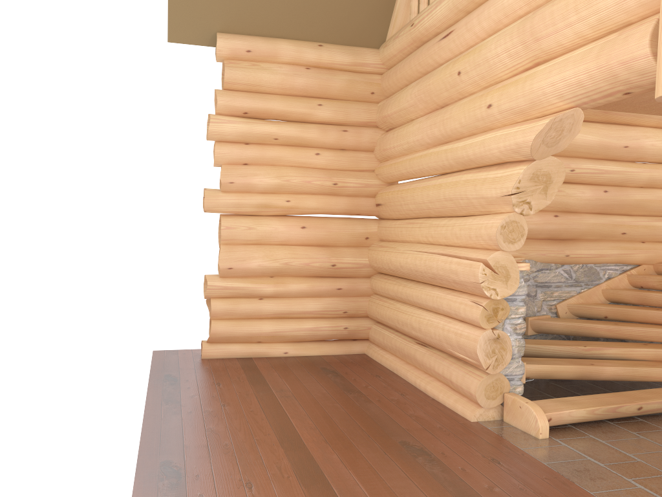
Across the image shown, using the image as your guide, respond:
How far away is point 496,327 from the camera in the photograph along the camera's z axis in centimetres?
551

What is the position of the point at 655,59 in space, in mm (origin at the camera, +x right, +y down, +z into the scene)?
(1983, -1153, 3507)

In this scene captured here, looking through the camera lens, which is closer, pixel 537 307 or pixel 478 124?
pixel 478 124

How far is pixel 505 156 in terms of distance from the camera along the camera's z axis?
5111 mm

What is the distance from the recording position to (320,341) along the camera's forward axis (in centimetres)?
830

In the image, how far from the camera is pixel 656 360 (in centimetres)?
632

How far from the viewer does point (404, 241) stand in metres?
7.49

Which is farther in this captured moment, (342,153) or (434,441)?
(342,153)

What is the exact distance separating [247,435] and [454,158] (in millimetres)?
3403

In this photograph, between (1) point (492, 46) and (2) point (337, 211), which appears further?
(2) point (337, 211)

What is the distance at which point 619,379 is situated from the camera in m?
5.98

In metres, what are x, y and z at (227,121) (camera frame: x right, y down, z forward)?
(-1.37, -1.69, 7.62)

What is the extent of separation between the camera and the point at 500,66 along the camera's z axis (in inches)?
205

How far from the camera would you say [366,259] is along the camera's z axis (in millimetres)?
8233

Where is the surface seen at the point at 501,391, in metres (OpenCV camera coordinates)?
(1.63, 1.36, 5.47)

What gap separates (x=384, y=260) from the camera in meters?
7.56

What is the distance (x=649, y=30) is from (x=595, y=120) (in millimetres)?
3892

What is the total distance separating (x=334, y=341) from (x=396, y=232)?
189 cm

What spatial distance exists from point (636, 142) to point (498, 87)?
303 cm

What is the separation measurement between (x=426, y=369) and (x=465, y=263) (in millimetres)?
1577

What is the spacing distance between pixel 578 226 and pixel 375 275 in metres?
2.80

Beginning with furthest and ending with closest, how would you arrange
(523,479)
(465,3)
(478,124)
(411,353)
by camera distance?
(411,353)
(465,3)
(478,124)
(523,479)

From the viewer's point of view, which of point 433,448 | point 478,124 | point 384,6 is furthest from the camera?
point 384,6
